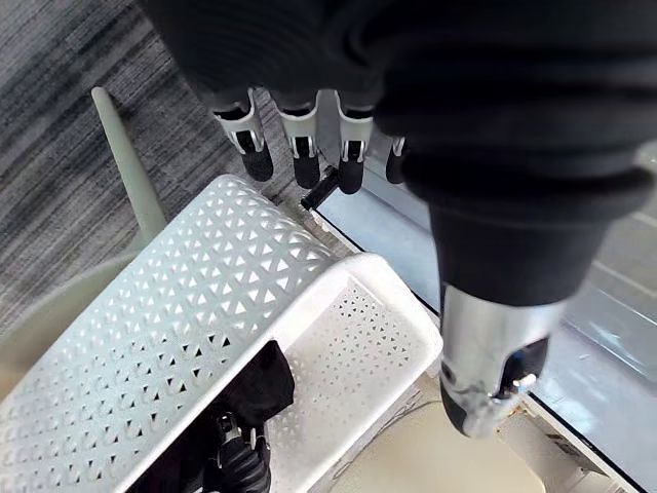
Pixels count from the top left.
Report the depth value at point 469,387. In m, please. 0.094 m.
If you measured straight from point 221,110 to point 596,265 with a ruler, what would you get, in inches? 12.4 in.
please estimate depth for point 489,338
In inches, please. 2.9 in.
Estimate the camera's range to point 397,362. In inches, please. 14.0 in.
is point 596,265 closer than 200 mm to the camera Nope.
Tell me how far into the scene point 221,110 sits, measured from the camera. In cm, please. 10.5 cm.
